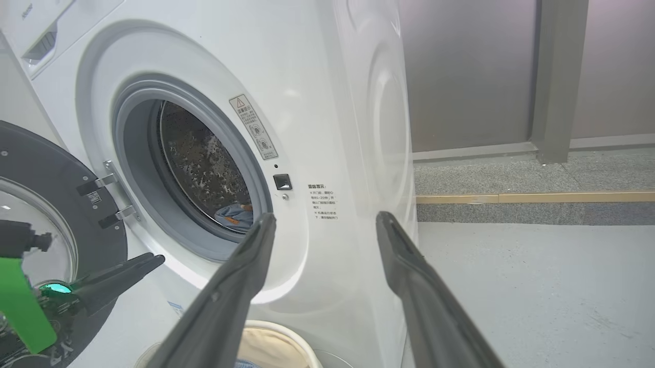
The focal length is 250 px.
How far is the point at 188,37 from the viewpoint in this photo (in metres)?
0.274

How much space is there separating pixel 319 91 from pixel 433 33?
3.058 ft

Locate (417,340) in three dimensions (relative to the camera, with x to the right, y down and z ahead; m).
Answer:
(0.025, 0.043, 0.067)

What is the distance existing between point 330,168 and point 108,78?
39.1 centimetres

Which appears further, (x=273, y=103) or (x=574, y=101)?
(x=574, y=101)

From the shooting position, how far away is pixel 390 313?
0.433 m

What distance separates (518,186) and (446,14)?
2.182 feet

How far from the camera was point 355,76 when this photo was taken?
29.3cm

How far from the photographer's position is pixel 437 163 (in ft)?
3.669

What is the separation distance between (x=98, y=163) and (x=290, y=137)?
0.474 m

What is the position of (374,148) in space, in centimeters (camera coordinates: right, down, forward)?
(6.9, -4.8, 35.8)

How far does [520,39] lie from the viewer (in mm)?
849

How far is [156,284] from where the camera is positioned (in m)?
0.646

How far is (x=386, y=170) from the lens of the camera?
417mm

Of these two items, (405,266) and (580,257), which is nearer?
(405,266)

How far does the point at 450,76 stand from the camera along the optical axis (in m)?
0.979

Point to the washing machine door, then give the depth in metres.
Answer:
(51, 159), 0.423 metres

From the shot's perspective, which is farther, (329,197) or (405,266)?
(329,197)
